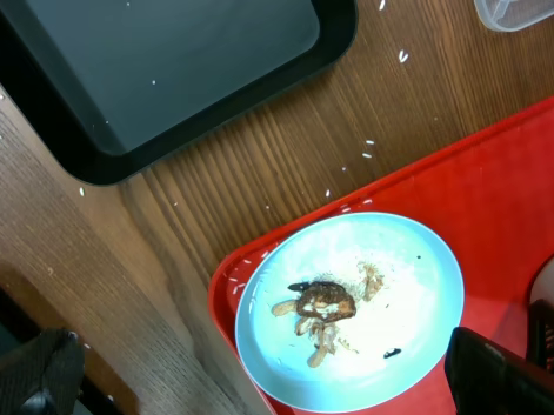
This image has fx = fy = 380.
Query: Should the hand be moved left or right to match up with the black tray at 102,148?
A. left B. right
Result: A
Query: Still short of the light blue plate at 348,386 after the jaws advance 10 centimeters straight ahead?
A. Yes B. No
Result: A
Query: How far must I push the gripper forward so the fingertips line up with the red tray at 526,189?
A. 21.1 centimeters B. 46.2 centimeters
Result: A
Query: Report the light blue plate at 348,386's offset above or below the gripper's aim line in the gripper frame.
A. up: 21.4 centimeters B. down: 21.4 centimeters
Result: B
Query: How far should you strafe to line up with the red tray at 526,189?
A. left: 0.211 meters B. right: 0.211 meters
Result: B
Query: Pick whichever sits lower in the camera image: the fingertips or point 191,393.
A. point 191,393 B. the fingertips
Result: A
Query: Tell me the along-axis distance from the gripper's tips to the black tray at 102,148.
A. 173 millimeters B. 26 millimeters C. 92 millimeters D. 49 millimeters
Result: A
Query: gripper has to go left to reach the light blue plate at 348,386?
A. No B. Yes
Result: A
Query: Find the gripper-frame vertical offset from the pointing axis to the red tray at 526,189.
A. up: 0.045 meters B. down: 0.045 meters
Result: B
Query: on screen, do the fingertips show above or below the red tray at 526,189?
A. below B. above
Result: A
